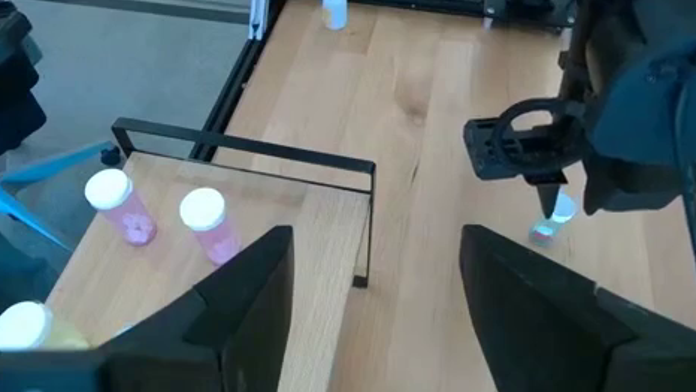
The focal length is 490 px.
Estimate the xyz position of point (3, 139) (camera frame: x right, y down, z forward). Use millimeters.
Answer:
(-756, -122, 1017)

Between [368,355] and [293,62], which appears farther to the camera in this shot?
[293,62]

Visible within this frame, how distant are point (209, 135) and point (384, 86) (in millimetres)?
322

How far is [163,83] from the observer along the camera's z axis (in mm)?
1766

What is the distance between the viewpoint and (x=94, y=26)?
195.4 centimetres

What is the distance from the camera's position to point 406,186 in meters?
0.539

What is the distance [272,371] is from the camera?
0.086 m

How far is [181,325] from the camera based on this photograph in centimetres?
6.3

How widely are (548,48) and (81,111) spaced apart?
5.356 feet

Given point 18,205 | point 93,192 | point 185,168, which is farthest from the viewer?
point 18,205

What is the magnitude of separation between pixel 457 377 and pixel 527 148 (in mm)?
210

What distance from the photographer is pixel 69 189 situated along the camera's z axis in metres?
1.516

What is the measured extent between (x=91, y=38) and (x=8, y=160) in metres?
0.659

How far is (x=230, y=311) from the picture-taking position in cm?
6.7

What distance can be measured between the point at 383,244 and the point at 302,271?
0.185 meters

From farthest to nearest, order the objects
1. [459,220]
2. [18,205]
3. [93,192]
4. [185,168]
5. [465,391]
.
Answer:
[18,205] > [459,220] > [465,391] > [185,168] > [93,192]

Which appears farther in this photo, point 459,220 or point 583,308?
point 459,220

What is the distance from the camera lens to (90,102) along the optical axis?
1719 mm

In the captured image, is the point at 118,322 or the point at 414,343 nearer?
the point at 118,322

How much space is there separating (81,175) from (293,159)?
146.4 cm

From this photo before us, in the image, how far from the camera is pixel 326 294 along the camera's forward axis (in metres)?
0.321

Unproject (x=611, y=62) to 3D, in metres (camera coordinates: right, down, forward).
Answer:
(0.132, -0.067, 0.239)

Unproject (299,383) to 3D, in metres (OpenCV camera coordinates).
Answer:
(-0.029, 0.111, 0.292)
